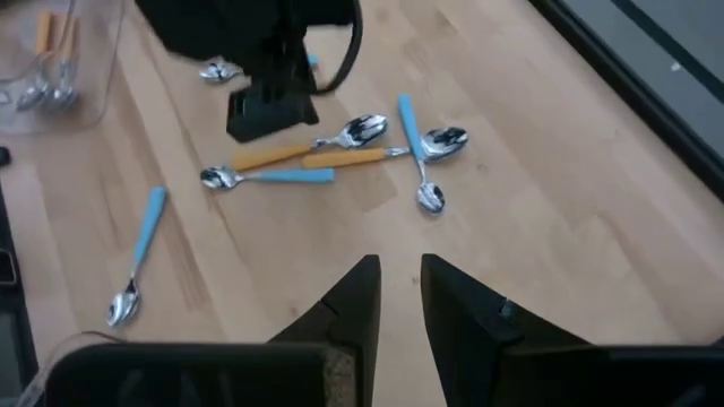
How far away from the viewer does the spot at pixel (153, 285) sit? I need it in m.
Around 0.398 m.
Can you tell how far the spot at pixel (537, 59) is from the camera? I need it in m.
Roughly 0.466 m from the viewpoint.
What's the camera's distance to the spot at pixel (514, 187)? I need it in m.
I'd estimate 0.411 m.
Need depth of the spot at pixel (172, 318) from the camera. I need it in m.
Close to 0.385 m.
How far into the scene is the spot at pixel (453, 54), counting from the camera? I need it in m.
Close to 0.476 m.
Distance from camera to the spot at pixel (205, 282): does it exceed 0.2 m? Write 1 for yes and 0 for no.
1
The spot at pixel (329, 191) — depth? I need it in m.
Approximately 0.422 m.
